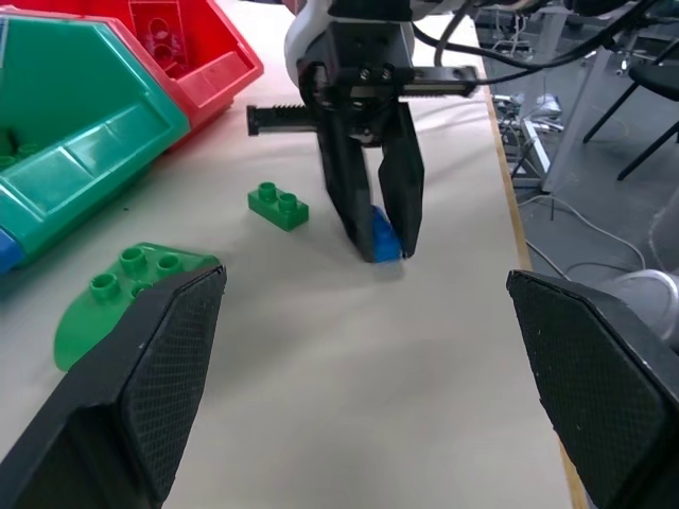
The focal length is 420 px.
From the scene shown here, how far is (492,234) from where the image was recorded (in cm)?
20.3

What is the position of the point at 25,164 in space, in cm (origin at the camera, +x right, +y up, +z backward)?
(-12.4, 3.7, -16.4)

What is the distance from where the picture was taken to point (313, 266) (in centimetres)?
18.6

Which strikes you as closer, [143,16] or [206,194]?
[206,194]

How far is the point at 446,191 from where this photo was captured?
239mm

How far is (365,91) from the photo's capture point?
178 mm

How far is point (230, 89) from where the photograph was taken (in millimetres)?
286

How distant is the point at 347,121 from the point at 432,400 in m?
0.124

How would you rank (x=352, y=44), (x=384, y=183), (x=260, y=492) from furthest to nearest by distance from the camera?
(x=384, y=183)
(x=352, y=44)
(x=260, y=492)

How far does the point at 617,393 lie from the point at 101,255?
20.0 cm

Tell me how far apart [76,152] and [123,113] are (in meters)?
0.038

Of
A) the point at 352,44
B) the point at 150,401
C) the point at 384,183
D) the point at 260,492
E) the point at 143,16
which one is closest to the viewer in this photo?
the point at 150,401

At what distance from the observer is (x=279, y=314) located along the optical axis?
0.536 feet

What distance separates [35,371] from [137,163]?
0.348 ft

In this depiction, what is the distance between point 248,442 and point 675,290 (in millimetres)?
344

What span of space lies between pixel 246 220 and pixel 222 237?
17 millimetres

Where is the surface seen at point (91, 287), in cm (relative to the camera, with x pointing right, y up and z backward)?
(-8.5, -1.1, -14.2)

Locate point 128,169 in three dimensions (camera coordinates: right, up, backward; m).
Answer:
(-0.100, 0.042, -0.199)

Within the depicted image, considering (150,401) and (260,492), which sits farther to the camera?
(260,492)

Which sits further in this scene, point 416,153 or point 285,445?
point 416,153

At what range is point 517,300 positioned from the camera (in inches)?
3.95

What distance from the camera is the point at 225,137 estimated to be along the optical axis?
292 mm

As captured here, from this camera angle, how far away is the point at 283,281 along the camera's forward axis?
17.9 cm
